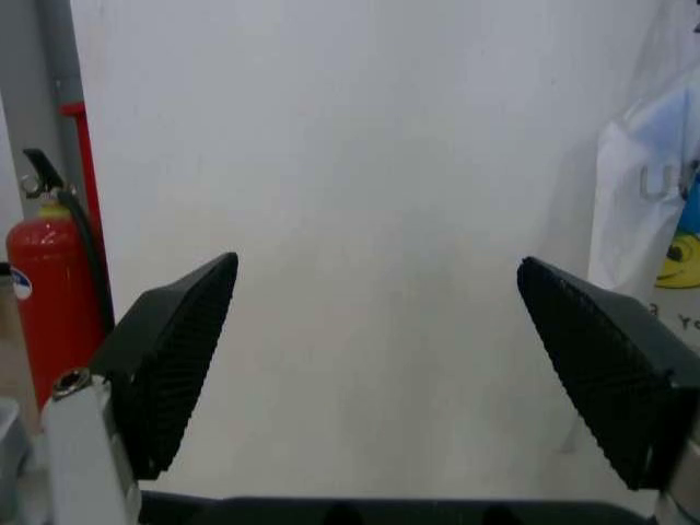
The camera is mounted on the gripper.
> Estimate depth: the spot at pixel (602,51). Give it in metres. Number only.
0.431
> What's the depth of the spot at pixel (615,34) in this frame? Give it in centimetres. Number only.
42.6
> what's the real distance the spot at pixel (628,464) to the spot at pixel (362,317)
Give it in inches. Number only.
17.7
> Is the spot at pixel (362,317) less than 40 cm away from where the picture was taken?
no
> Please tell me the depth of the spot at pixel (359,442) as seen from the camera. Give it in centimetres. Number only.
56.1
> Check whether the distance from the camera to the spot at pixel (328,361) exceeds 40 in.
no
